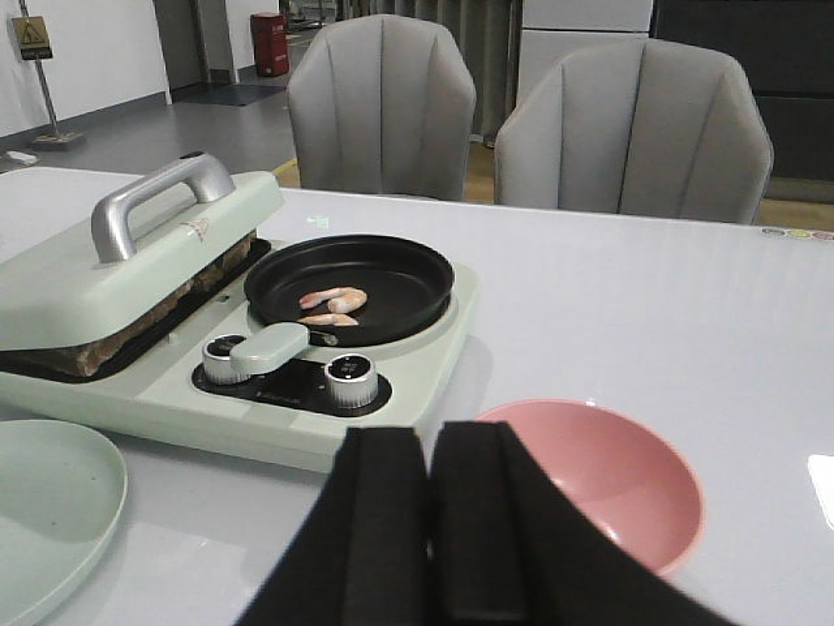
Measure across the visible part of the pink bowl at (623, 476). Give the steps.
Actual span ≈ 12.0 cm
Edges: (535, 399), (695, 541)
Span in pixels = √((695 − 535)² + (541 − 399)²) = 214 px
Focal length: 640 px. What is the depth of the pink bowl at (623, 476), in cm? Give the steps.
Distance = focal length × actual span / span in pixels = 640 × 12.0 / 214 = 35.9 cm
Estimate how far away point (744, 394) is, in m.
0.501
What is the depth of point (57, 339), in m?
0.393
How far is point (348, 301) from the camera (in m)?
0.496
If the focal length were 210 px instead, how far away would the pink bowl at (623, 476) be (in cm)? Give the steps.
Distance = focal length × actual span / span in pixels = 210 × 12.0 / 214 = 11.8 cm
